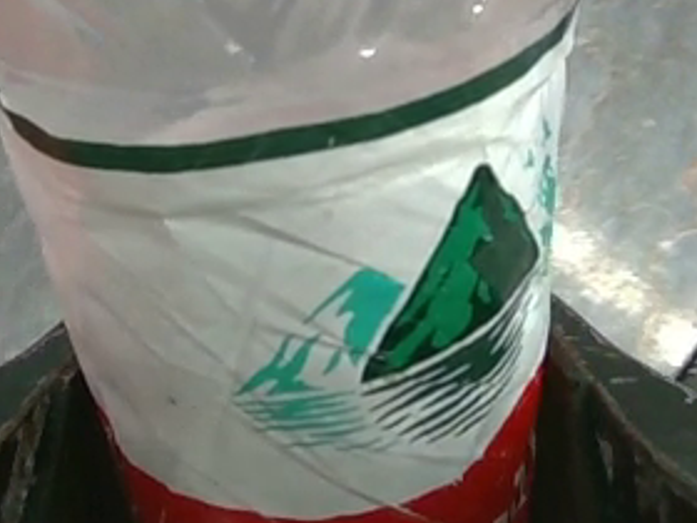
how far is the spot at pixel (541, 36) from the spot at pixel (673, 275) in real life 29.4 cm
Which object has the greater depth, the spot at pixel (446, 489) or the spot at pixel (454, 113)? The spot at pixel (446, 489)
Estimate the distance that separates the spot at pixel (670, 461) and the spot at pixel (446, 489). 1.9 cm
Find the depth of the spot at pixel (673, 275). 34.7 cm
From the camera, how far is the spot at pixel (670, 461)? 8.5 cm
Estimate how far from the lens the spot at pixel (429, 352) is. 7.8 cm
Compute the norm of the vector from the spot at pixel (663, 509) to the spot at pixel (454, 113). 3.8 cm
How far is the spot at pixel (663, 509) from me, looking through this camera? 8.1 cm
